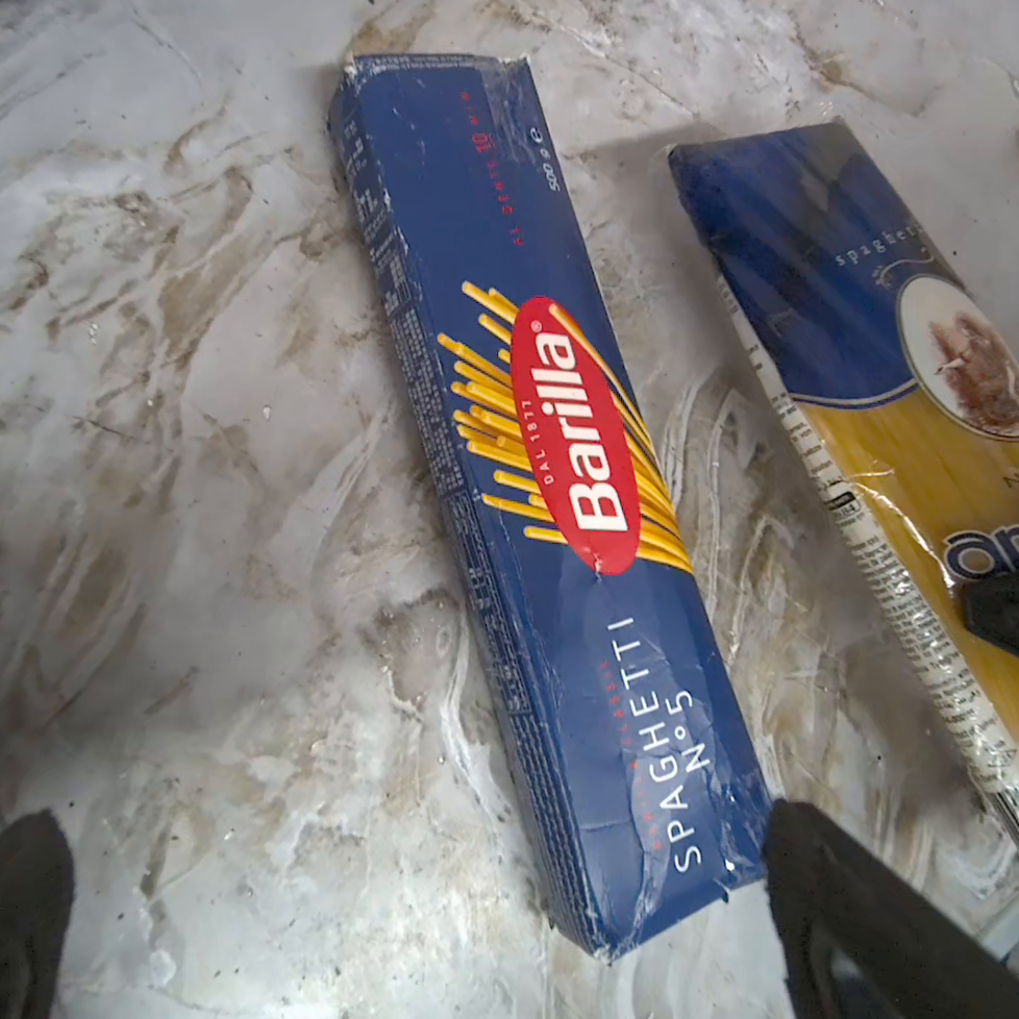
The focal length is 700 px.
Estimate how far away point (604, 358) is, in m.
0.225
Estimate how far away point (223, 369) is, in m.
0.230
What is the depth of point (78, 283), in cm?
22.3
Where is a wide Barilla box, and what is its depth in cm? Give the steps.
Pixel: (624, 728)
Endpoints: (446, 517), (654, 460)
Span in the image = √((654 - 446)² + (517 - 460)²) = 216 px
Physical span ≈ 6.8 cm
Distance from the camera = focal length · physical span / span in the image = 700 · 6.8 / 216 = 22.0 cm
